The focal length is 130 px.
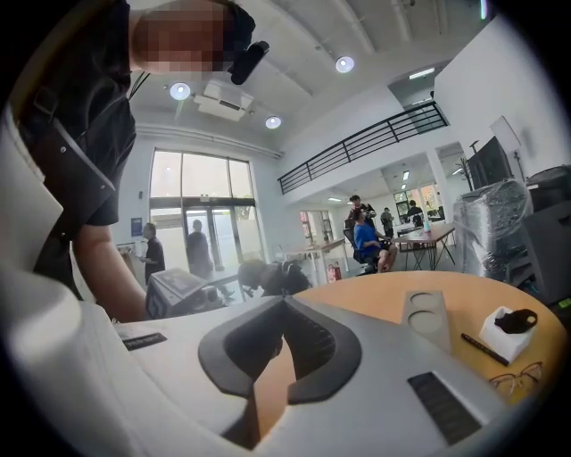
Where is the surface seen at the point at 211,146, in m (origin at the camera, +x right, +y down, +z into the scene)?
(-3.336, -3.633, 5.113)

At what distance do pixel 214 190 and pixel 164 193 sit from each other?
6.709ft

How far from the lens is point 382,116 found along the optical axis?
3.535 meters

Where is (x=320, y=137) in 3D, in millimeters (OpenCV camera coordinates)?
(1670, -4201, 5481)

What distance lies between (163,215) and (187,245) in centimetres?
141.2

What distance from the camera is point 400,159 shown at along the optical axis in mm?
3464

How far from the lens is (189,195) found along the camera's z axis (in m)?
4.622

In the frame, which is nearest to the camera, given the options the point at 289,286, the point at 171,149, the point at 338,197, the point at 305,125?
the point at 289,286

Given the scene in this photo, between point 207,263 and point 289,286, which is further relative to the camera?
point 207,263

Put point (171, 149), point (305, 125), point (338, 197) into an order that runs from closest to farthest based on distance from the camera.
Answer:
point (171, 149) < point (305, 125) < point (338, 197)

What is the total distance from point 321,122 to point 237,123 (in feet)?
13.467

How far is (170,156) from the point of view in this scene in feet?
13.606

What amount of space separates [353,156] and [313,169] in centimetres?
194.5

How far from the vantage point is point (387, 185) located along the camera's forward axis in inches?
251.14

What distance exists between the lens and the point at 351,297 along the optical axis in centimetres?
67.0

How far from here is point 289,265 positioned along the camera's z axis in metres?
1.421

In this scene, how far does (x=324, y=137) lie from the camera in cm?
535.5

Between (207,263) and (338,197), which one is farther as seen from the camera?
(338,197)

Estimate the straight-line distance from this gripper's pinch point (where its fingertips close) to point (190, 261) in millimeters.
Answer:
5600

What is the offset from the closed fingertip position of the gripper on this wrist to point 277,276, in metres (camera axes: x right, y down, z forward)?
(-0.074, 0.458, 1.244)

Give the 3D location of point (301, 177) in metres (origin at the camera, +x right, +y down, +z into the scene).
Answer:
(0.832, -2.563, 6.632)

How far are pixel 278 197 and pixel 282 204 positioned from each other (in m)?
0.450

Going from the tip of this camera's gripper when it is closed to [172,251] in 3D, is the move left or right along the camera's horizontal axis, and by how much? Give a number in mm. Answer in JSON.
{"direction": "left", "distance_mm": 4024}

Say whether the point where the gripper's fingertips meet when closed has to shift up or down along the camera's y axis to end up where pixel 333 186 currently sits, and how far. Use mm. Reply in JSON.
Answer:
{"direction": "up", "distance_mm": 1843}

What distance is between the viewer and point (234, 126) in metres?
5.593

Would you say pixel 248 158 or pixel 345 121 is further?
pixel 248 158

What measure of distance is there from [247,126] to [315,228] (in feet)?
25.411
